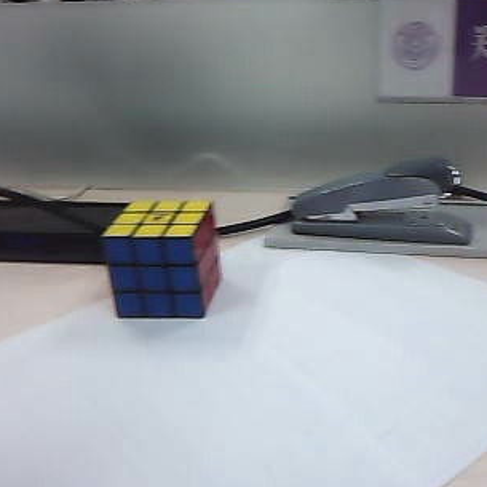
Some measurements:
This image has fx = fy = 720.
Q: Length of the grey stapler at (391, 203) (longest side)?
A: 4 inches
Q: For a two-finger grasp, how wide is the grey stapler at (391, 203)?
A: 2 inches
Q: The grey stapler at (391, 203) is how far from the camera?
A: 21 inches
